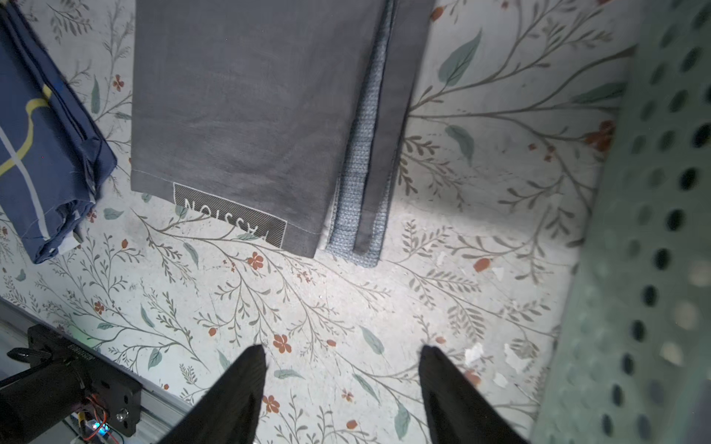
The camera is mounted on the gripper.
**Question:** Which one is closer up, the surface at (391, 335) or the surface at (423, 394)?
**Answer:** Looking at the surface at (391, 335) and the surface at (423, 394), the camera sits closer to the surface at (423, 394).

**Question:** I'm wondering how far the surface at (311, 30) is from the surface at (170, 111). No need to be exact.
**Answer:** The segment joining the surface at (170, 111) and the surface at (311, 30) has a length of 0.14 m.

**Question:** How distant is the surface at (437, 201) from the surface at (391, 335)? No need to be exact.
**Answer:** The straight-line distance between the surface at (391, 335) and the surface at (437, 201) is 0.10 m.

